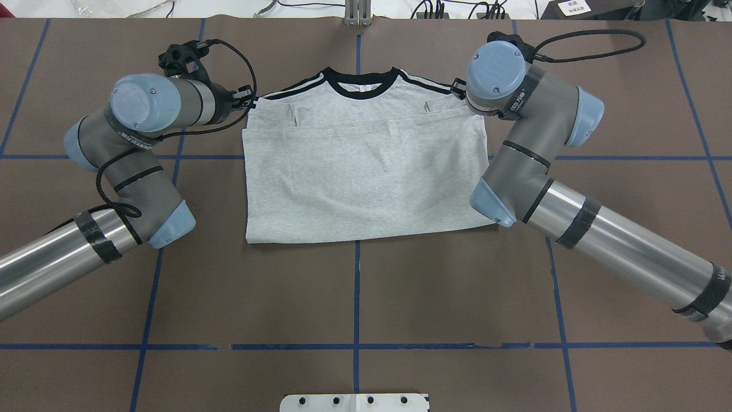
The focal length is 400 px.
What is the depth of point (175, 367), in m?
0.740
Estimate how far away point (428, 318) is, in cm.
78.1
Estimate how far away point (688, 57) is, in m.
1.020
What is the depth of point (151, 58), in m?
0.985
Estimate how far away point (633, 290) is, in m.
0.800
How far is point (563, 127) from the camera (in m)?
0.549
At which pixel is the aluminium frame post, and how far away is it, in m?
(357, 12), 0.992 m
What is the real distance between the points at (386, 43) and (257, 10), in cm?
44.0
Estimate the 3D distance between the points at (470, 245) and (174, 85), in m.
0.608
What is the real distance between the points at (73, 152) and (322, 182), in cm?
43.9
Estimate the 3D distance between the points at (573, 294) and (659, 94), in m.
0.567
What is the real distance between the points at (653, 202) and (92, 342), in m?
1.171
